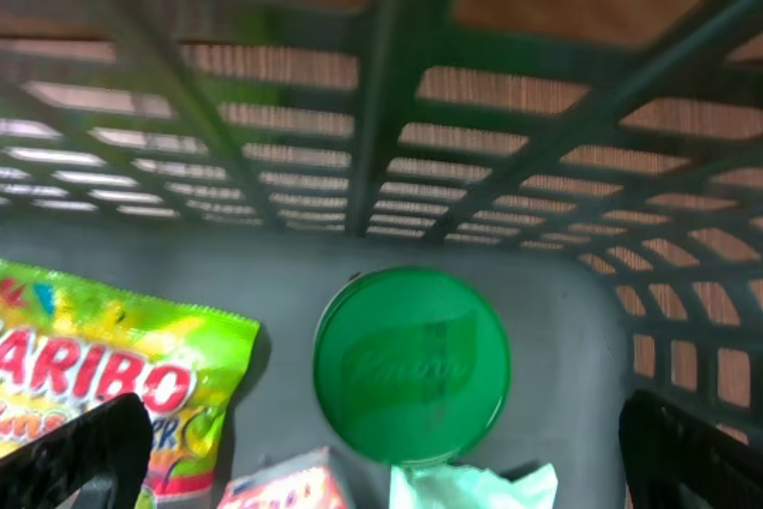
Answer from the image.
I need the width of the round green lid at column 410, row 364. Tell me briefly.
Roughly 6.4 cm.

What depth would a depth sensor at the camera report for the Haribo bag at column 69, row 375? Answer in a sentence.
I'd say 19.4 cm.

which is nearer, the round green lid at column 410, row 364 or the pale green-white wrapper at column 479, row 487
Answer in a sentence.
The round green lid sits closer.

